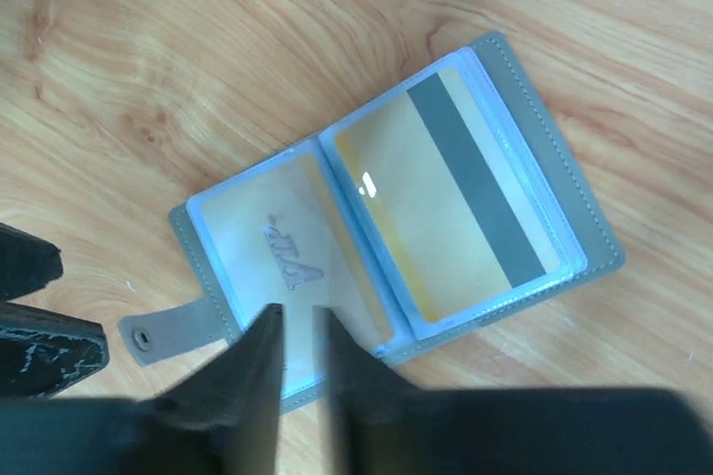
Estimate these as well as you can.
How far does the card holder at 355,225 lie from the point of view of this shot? 19 centimetres
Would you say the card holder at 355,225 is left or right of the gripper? Right
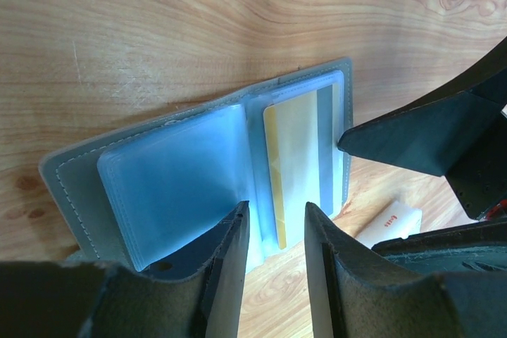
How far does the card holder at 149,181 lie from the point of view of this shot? 11 centimetres
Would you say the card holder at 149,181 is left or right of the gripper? Left
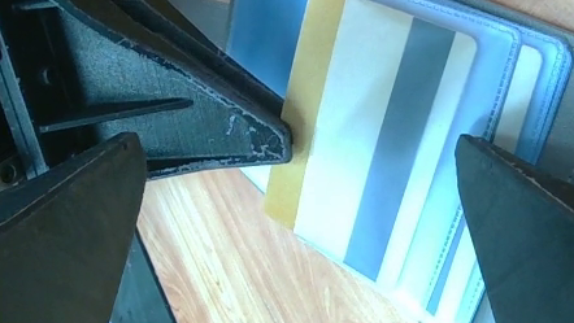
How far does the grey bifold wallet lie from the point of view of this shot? 13 centimetres
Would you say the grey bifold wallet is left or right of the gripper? Right
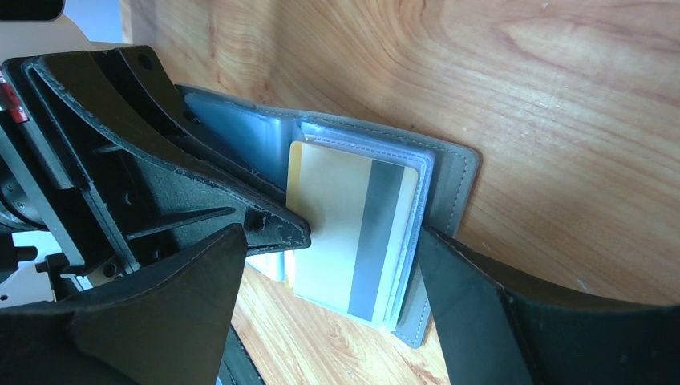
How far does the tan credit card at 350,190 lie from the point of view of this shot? 15 centimetres
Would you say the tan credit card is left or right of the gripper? Right
